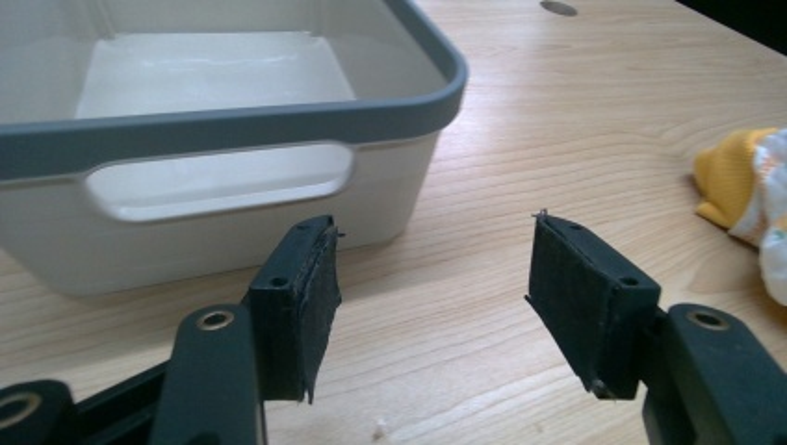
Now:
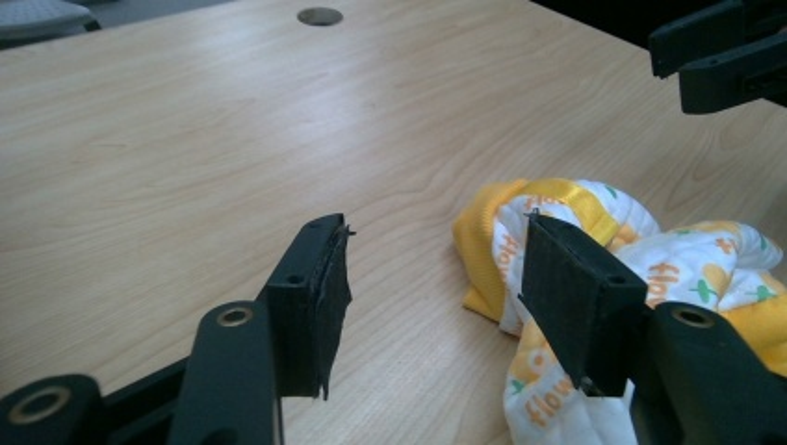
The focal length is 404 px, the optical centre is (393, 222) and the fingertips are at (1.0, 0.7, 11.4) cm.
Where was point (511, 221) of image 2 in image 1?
[774, 144]
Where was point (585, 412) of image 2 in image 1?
out of view
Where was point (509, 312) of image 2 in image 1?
[752, 214]
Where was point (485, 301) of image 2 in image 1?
[721, 210]
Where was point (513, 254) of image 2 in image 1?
[773, 166]
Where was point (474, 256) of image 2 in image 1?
[724, 171]
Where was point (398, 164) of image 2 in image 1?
[633, 116]
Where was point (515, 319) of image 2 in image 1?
[756, 221]
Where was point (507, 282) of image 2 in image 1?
[765, 183]
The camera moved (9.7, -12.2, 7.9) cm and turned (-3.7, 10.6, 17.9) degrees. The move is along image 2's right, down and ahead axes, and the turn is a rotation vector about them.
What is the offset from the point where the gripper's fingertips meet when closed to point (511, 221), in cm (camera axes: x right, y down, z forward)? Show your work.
Same point in image 1: (774, 144)
Lens distortion: small
Without the rotation = (774, 144) rotated by (3.7, -10.6, -17.9) degrees = (620, 38)
Shift in y = 38 - 221 = -183 px
Pixels from centre = 38 - 222 = -184 px
Depth = (focal length * move down - pixels from centre * move ahead) / shift = (404 * (-12.2) - (-184) * 7.9) / (-183) = (-4928.8 - (-1453.6)) / (-183) = -3475.2 / (-183) = 19.0 cm
Right of the camera = (x - centre x) * depth / focal length = (511 - 393) * 19.0 / 404 = 5.5 cm
Down from the camera = (y - centre y) * depth / focal length = (221 - 222) * 19.0 / 404 = 0.0 cm
From the fingertips = (right, down, depth) - fingertips = (5.5, 0.0, 19.0) - (1.0, 0.7, 11.4) = (4.5, -0.7, 7.6) cm
Between the fingers? no
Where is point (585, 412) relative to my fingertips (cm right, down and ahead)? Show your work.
Same point in image 1: out of view, so can't triangulate
Estimated depth: about 12.5 cm
Right of the camera = (x - centre x) * depth / focal length = (585 - 393) * 12.5 / 404 = 5.9 cm
Down from the camera = (y - centre y) * depth / focal length = (412 - 222) * 12.5 / 404 = 5.9 cm
From the fingertips = (right, down, depth) - fingertips = (5.9, 5.9, 12.5) - (1.0, 0.7, 11.4) = (4.9, 5.2, 1.1) cm
Between the fingers? no
